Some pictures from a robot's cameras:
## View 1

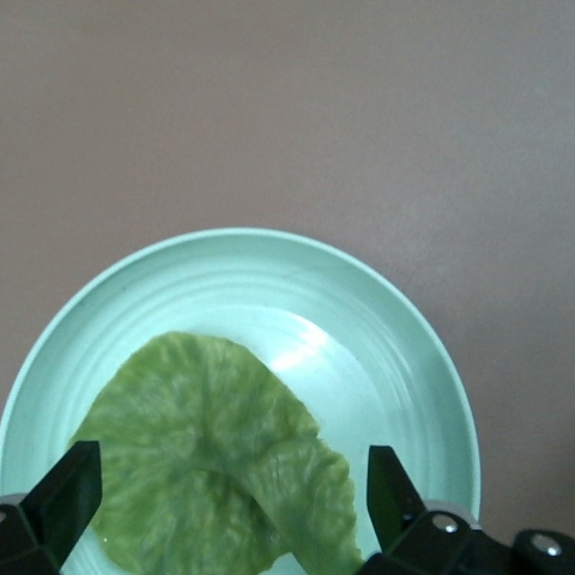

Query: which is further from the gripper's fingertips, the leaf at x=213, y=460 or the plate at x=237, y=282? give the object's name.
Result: The plate.
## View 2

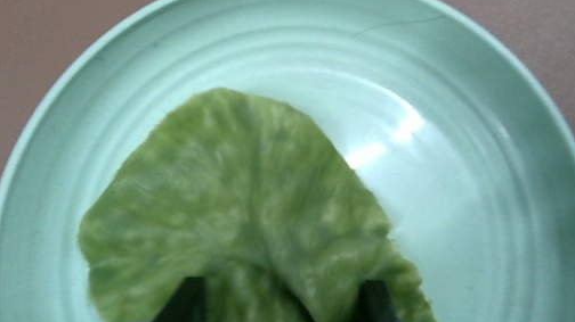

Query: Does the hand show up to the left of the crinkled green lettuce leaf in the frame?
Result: No.
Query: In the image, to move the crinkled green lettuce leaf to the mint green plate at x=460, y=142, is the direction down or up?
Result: Up.
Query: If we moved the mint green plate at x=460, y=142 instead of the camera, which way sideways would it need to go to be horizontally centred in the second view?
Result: Left.
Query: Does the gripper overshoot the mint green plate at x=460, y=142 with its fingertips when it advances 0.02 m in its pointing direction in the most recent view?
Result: Yes.
